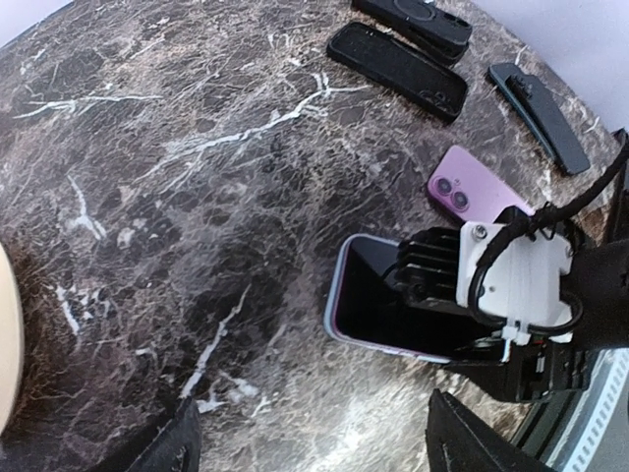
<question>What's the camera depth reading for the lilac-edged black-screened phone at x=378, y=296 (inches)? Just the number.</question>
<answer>8.7</answer>
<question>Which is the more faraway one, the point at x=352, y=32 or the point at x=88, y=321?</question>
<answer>point at x=352, y=32</answer>
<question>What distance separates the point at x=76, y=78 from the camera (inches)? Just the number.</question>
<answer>10.3</answer>
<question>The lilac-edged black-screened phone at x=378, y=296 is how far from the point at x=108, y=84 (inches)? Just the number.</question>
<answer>12.1</answer>
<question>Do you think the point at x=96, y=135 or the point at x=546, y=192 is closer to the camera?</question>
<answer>point at x=96, y=135</answer>
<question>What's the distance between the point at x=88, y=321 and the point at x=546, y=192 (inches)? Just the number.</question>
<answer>17.2</answer>
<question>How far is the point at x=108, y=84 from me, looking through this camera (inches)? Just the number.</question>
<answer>10.4</answer>
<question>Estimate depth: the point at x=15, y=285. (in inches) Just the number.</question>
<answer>6.7</answer>
